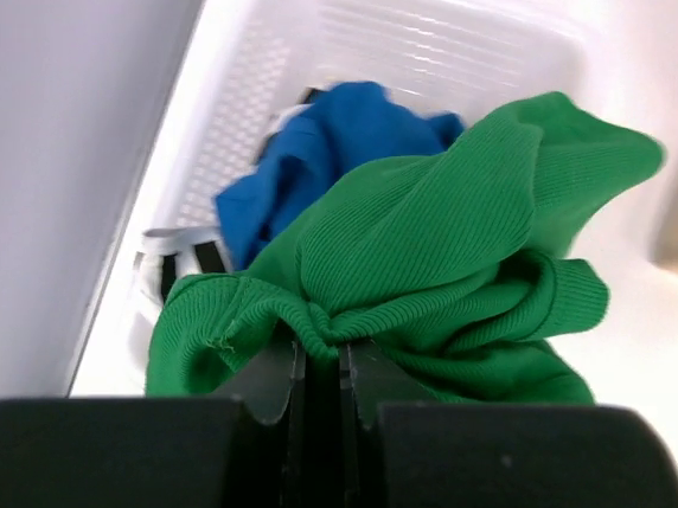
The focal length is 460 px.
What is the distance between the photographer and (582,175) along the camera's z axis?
151 millimetres

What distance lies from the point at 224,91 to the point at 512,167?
0.897 feet

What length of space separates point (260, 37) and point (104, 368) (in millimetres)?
353

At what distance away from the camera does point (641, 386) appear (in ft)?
1.24

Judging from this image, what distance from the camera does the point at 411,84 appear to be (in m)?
0.41

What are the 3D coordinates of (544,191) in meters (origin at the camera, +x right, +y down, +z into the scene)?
(0.066, -0.020, 0.149)

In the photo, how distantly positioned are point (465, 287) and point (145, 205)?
41.3cm

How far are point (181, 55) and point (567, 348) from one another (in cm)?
46.6

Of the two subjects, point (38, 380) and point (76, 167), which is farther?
point (38, 380)

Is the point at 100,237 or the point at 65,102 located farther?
the point at 100,237

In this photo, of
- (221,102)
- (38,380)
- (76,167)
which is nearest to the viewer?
(221,102)

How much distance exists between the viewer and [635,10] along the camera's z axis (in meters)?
0.40

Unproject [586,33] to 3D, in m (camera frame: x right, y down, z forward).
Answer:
(0.163, -0.145, 0.302)

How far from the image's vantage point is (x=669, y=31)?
0.39 metres

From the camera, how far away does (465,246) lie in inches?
4.95

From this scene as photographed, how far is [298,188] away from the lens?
1.027ft

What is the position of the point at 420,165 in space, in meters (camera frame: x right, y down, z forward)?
(0.025, -0.028, 0.143)

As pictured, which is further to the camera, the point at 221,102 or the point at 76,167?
the point at 76,167

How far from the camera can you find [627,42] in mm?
394

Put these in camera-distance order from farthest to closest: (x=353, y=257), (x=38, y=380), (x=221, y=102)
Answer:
(x=38, y=380) → (x=221, y=102) → (x=353, y=257)

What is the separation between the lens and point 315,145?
0.30 m

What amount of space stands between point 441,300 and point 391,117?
0.678 feet

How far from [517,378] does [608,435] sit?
0.357ft
